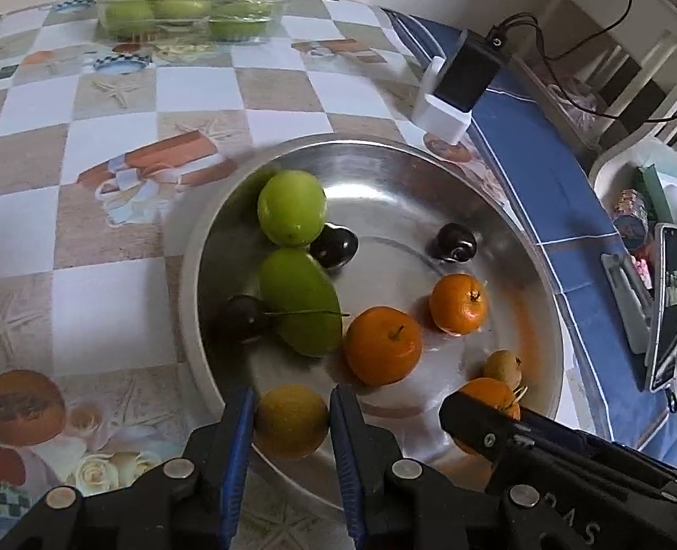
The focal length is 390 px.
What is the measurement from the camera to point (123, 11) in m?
0.25

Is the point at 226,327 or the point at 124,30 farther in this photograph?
the point at 124,30

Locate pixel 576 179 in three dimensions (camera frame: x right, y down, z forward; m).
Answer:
(0.298, -0.118, 0.412)

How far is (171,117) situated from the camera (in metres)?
0.25

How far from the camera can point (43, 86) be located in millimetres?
223

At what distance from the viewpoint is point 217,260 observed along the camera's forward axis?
18.9 centimetres

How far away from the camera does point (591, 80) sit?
664 mm

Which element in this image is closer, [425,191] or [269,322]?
[269,322]

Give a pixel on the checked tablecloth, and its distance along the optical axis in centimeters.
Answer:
(37, 160), 19.7 centimeters

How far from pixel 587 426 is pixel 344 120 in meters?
0.31

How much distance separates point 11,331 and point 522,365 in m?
0.31

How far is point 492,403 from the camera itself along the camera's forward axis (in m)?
0.16

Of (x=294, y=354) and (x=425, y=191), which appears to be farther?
(x=425, y=191)

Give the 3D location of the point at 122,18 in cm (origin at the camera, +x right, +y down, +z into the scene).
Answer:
(-17.9, -23.0, 25.0)

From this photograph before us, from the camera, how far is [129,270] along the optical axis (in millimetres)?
190

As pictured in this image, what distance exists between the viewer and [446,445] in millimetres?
205

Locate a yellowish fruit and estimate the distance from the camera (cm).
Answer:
(290, 419), 10.8 cm

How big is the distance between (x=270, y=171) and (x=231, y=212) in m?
0.04

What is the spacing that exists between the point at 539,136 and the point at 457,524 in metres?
0.49
